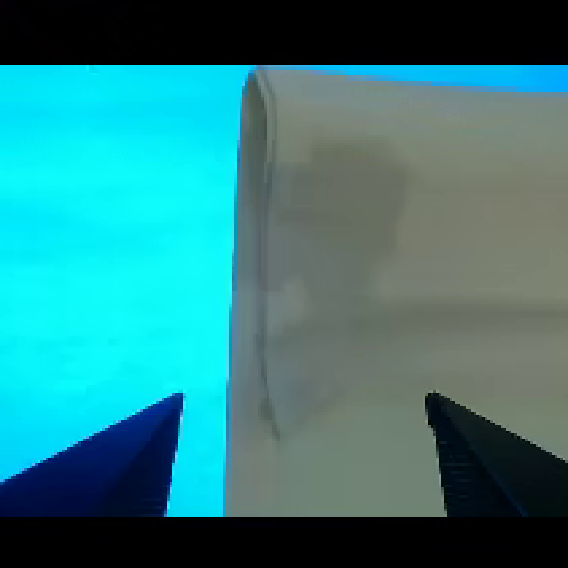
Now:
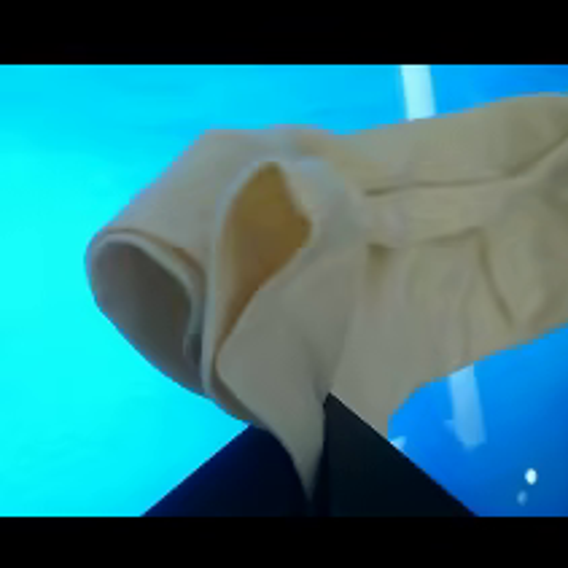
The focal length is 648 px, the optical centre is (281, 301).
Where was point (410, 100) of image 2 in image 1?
out of view
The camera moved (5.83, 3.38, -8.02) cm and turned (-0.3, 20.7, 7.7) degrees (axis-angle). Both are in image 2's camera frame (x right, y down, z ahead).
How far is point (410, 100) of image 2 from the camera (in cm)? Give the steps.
In image 1: out of view, so can't triangulate
Depth ~ 47.2 cm
